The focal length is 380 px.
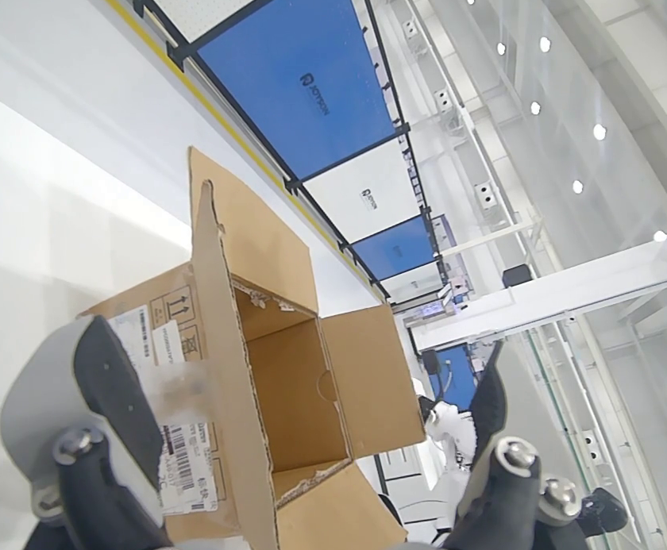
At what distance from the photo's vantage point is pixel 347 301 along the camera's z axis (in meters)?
4.230

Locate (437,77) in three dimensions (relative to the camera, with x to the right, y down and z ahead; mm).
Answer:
(1598, -3070, 6408)

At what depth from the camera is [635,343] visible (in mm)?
6142

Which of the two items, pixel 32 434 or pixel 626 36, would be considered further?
pixel 626 36

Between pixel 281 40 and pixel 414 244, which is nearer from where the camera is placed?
pixel 281 40

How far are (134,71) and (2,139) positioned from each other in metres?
1.863

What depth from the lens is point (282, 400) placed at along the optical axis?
0.590m

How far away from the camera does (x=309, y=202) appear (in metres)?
3.873

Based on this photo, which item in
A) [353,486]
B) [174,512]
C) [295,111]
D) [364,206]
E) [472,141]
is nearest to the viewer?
[174,512]

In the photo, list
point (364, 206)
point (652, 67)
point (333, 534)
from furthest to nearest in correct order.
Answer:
1. point (652, 67)
2. point (364, 206)
3. point (333, 534)

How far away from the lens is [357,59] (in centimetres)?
262.3

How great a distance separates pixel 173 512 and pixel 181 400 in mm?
92

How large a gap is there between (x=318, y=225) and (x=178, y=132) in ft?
7.062

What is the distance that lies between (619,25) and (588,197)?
2.237m

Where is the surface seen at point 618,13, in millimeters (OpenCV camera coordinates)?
(3489, -3231, 4950)

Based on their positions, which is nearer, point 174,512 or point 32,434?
point 32,434

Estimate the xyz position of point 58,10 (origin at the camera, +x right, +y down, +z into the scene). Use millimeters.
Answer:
(-1107, -1071, 1511)

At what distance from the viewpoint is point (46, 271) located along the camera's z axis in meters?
0.366

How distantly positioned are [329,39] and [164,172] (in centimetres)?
136.7

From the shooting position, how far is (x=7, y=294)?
1.048 feet

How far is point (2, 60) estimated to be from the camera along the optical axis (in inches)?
46.24

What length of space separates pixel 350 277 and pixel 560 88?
14.044 ft

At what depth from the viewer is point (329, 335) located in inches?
24.40
